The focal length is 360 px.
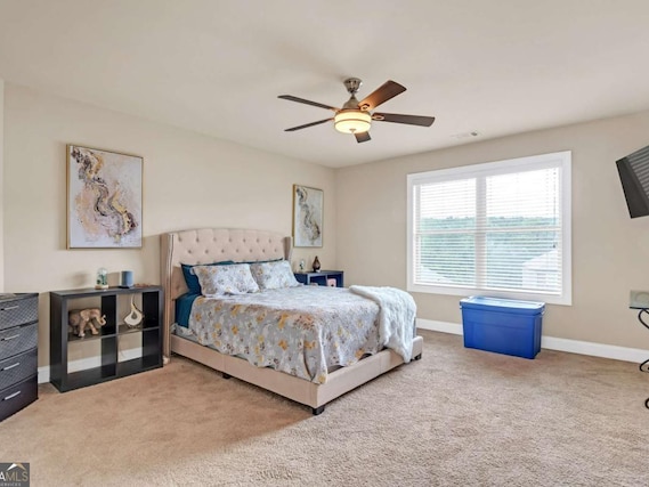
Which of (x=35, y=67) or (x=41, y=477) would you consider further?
(x=35, y=67)

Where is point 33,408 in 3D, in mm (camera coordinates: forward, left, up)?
(2715, 2191, -1246)

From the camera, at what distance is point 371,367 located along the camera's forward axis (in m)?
3.19

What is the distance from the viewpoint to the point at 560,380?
11.1ft

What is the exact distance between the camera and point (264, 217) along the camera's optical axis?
5239 millimetres

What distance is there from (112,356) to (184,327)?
2.30 ft

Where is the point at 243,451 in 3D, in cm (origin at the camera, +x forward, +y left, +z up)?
(221, 49, -126)

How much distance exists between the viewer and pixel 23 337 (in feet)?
8.96

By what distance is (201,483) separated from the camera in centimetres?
191

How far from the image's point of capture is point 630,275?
12.8 ft

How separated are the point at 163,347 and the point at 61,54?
2808 millimetres

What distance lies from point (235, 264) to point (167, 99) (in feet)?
6.32

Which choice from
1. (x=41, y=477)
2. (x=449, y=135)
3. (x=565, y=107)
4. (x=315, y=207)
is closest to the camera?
(x=41, y=477)

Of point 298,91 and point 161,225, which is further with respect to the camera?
point 161,225

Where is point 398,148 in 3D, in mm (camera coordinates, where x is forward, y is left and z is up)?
(5184, -1058, 1351)

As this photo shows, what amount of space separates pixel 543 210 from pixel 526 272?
0.78 m

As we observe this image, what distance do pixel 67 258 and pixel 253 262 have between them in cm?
200

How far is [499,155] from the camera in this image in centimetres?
474

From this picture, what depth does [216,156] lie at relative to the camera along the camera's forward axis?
15.2ft

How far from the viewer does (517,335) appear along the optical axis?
409 centimetres

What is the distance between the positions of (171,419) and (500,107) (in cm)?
402

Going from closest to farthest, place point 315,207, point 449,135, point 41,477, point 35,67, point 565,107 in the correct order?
point 41,477 → point 35,67 → point 565,107 → point 449,135 → point 315,207

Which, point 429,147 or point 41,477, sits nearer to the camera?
point 41,477
